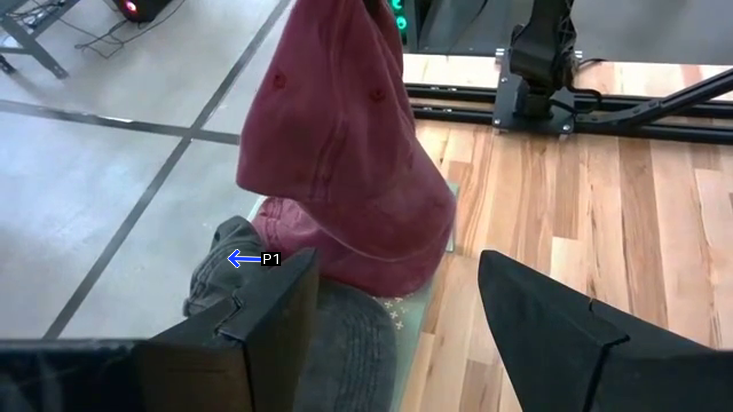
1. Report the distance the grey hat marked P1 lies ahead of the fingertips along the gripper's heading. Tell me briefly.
6.9 in.
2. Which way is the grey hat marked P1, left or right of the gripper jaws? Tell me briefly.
Confirmed: left.
